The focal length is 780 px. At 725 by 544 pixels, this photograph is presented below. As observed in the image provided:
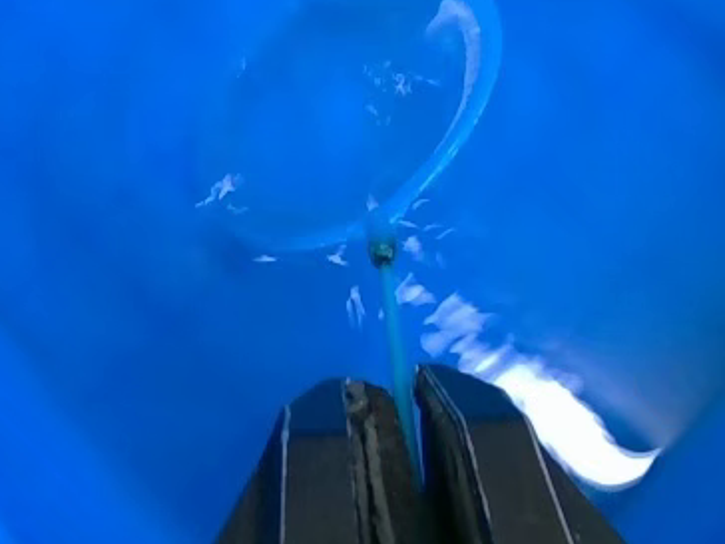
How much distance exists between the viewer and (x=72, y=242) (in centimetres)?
17.0

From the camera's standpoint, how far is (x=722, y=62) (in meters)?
0.174

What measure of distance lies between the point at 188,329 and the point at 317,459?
0.095 meters

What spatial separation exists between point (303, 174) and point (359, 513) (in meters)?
0.109

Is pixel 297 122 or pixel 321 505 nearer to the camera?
pixel 321 505

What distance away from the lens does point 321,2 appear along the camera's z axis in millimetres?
178

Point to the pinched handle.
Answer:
[395, 375]

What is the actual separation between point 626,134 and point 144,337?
0.109m

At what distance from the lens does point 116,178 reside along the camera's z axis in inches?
6.90

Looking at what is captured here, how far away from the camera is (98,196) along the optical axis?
17.4 centimetres

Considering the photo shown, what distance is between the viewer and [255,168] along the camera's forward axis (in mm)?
168

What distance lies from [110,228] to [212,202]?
24 mm

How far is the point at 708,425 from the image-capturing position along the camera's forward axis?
0.145 m

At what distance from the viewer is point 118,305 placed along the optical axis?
163 millimetres

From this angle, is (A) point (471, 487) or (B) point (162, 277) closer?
(A) point (471, 487)

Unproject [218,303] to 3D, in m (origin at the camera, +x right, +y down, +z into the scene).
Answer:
(-0.029, 0.007, 0.159)

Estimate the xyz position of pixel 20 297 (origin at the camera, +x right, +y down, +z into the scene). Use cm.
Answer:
(-7.3, 0.6, 16.5)
